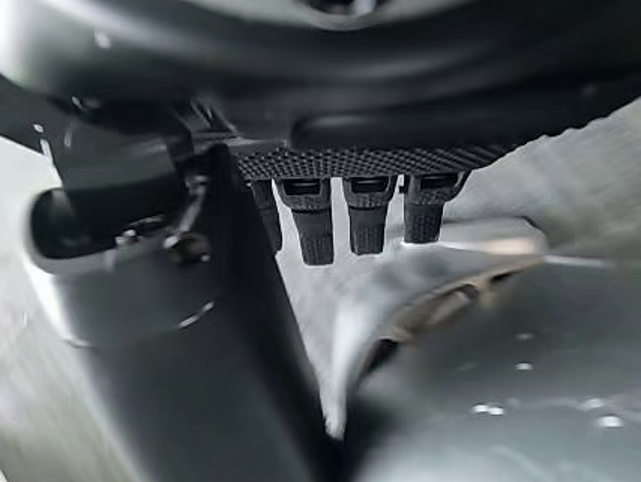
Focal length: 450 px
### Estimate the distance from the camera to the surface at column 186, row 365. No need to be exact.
I'd estimate 7 cm.

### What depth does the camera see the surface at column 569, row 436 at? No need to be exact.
Looks like 8 cm.

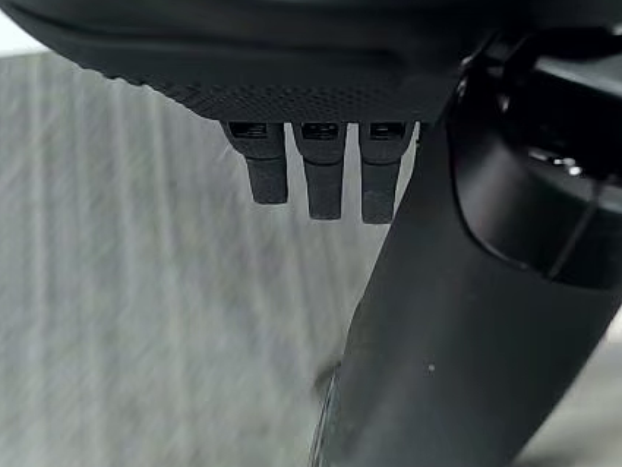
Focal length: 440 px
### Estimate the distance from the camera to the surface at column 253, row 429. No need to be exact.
I'd estimate 60 cm.

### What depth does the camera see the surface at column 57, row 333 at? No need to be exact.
Looks like 64 cm.

